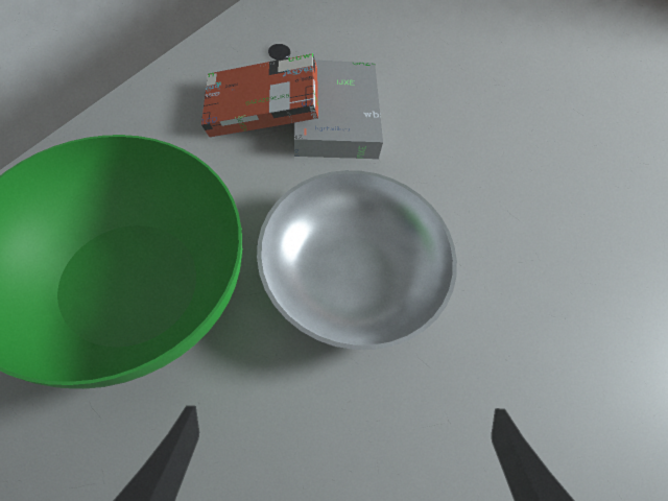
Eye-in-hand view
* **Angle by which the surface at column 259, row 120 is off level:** 90°
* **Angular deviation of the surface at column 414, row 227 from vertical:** 42°
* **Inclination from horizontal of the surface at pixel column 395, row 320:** 37°
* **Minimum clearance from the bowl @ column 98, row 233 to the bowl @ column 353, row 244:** 1.2 cm
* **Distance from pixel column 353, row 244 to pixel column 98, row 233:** 19.0 cm
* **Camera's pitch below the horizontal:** 62°
